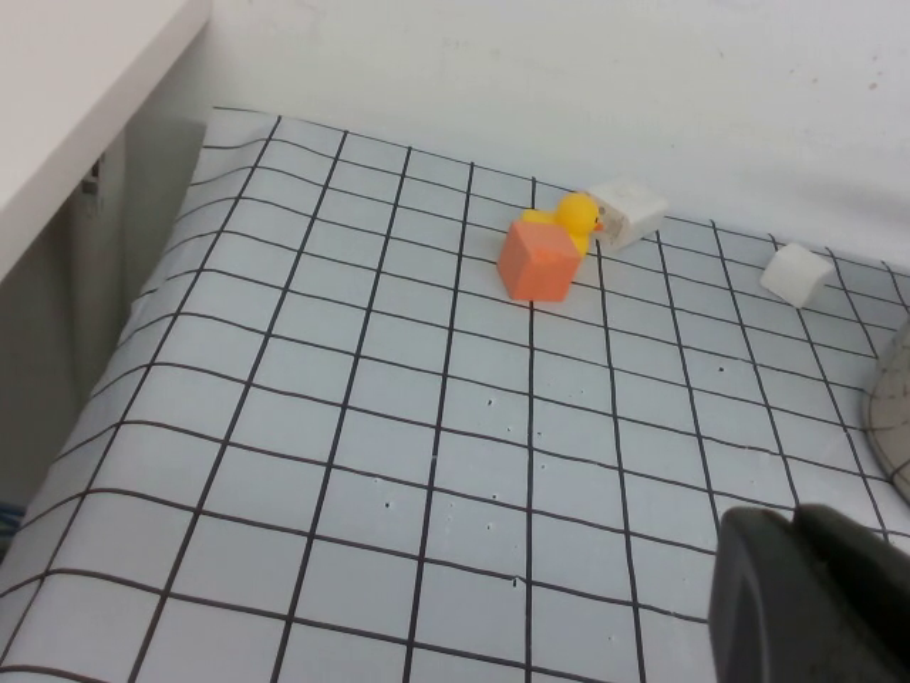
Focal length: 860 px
What gripper opening do I need for the orange block (mm)?
The estimated width of the orange block is 52 millimeters.
In this picture, how far from the camera is the orange block (mm)?
Measured from the camera, the orange block is 531 millimeters away.
I want to know how far the yellow duck is from the camera. I need it in mm.
The yellow duck sits 589 millimeters from the camera.
